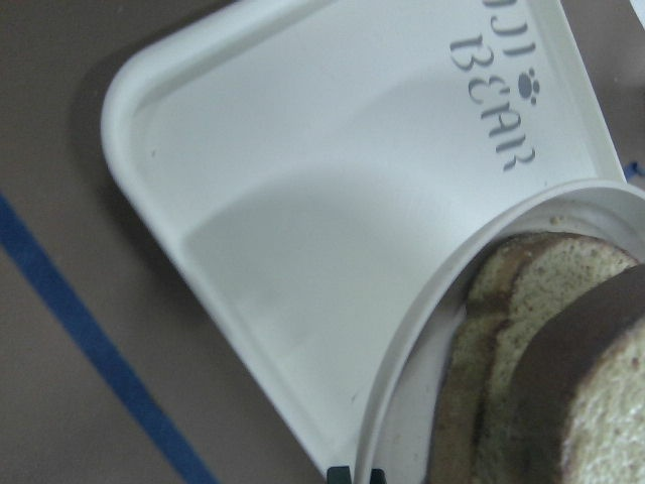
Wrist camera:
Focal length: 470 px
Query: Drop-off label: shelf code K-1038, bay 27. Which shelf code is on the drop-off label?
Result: K-1038
Query: Please determine how far apart the tray located at <303, 201> and the bread located at <528, 354> are. Report lengths in cm. Roughly is fine.
Result: 12
Query: How far from the camera would you say the bread located at <528, 354> is (cm)? Roughly is fine.
Result: 13
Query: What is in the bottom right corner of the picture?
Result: It is sliced bread sitting in a whitish round container.
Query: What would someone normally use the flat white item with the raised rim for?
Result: Carrying or serving things
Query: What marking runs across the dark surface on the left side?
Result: A straight blue stripe runs diagonally across it.
